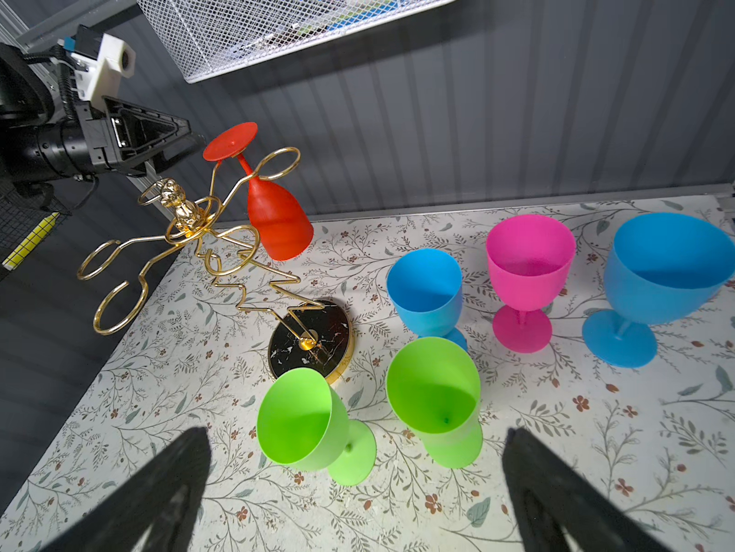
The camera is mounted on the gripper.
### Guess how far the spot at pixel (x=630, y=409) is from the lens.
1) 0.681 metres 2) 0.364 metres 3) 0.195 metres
2) 0.364 metres

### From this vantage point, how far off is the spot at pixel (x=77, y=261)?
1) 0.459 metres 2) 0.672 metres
2) 0.672 metres

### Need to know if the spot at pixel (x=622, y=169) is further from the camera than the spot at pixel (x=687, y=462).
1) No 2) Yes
2) Yes

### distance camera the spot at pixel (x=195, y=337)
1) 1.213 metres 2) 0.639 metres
2) 0.639 metres

